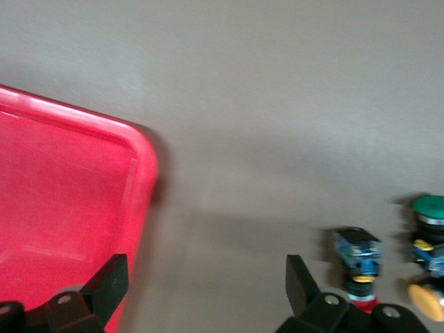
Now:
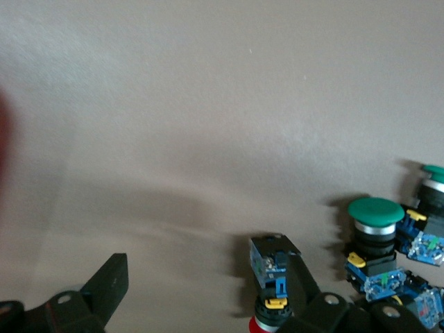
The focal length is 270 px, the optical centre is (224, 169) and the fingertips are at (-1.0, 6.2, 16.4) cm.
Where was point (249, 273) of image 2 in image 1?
[335, 258]
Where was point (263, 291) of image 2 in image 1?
[351, 269]
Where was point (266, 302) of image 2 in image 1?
[354, 278]
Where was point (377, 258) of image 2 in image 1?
[441, 243]
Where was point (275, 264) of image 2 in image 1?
[362, 250]
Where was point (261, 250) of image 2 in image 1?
[350, 240]
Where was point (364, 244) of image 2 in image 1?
[429, 232]
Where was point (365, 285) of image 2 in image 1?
[430, 265]
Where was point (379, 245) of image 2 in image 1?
[441, 233]
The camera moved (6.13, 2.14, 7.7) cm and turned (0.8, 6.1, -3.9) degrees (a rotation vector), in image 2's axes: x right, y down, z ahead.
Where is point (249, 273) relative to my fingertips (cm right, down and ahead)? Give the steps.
Match in image 1: (335, 258)
Lens distortion: small
Corrected for the turn = (335, 258) rotated by (-0.8, -6.1, 3.9) degrees = (297, 265)
Parallax in x = 297 - 249 = 48 px
Pixels from centre = 297 - 224 = 73 px
Depth = (focal length * move right - pixels from centre * move ahead) / parallax = (270 * 6.13 - 73 * 7.7) / 48 = (1655.1 - 562.1) / 48 = 1093 / 48 = 22.8 cm
Right of the camera = (x - centre x) * depth / focal length = (249 - 224) * 22.8 / 270 = 2.1 cm
Down from the camera = (y - centre y) * depth / focal length = (273 - 169) * 22.8 / 270 = 8.8 cm
Offset = (right, down, depth) - fingertips = (2.1, 8.8, 22.8) - (-1.0, 6.2, 16.4) = (3.1, 2.6, 6.4) cm
Between the fingers? no
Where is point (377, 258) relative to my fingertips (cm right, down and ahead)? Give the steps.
Match in image 1: (441, 243)
Lens distortion: small, but the parallax is too slight for a reliable depth
Depth by eye: about 20.8 cm
Right of the camera = (x - centre x) * depth / focal length = (377 - 224) * 20.8 / 270 = 11.8 cm
Down from the camera = (y - centre y) * depth / focal length = (258 - 169) * 20.8 / 270 = 6.9 cm
Offset = (right, down, depth) - fingertips = (11.8, 6.9, 20.8) - (-1.0, 6.2, 16.4) = (12.8, 0.7, 4.4) cm
Between the fingers? no
